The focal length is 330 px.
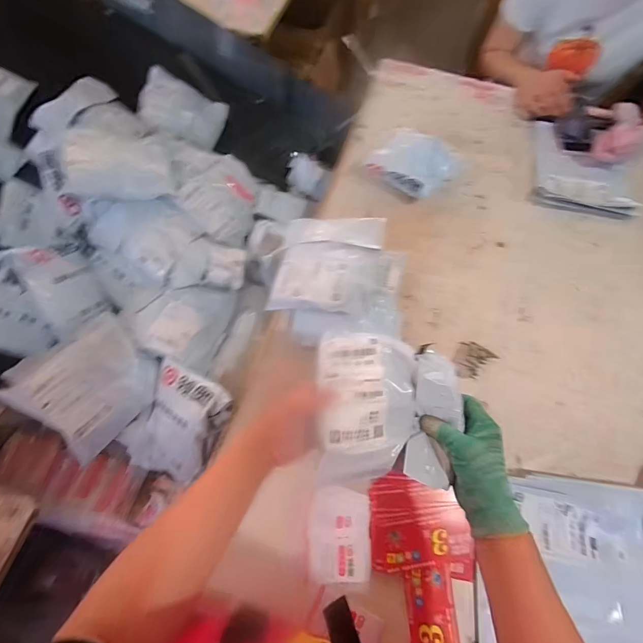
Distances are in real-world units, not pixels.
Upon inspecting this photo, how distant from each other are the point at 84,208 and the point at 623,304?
107.8cm

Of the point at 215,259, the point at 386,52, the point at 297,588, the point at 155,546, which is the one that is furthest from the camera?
the point at 386,52

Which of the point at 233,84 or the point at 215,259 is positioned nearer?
the point at 215,259

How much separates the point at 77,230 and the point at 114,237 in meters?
0.080

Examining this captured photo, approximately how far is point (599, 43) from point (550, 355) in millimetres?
751

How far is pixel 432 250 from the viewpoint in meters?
0.672

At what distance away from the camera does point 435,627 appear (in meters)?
0.461

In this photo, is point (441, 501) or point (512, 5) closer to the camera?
point (441, 501)

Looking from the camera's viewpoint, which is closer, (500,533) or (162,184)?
(500,533)

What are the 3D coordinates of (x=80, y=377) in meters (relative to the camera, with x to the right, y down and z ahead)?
(-0.420, 0.098, 0.584)

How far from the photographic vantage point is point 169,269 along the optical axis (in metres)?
0.725

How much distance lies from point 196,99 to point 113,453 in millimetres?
832

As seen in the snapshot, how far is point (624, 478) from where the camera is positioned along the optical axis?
53.1cm

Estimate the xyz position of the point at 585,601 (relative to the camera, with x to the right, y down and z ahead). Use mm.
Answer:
(371, 392, 468)

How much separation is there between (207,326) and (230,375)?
5.02 inches

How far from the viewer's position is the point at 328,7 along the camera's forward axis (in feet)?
4.413

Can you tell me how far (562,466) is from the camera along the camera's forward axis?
54.1cm

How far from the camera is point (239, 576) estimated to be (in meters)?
0.443

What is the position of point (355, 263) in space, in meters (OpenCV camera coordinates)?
(0.055, -0.095, 0.541)

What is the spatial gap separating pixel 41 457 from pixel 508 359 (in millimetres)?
849

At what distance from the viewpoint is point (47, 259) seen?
0.627 metres

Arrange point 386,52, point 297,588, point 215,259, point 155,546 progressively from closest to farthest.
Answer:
point 155,546 → point 297,588 → point 215,259 → point 386,52

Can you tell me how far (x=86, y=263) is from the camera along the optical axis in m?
0.699
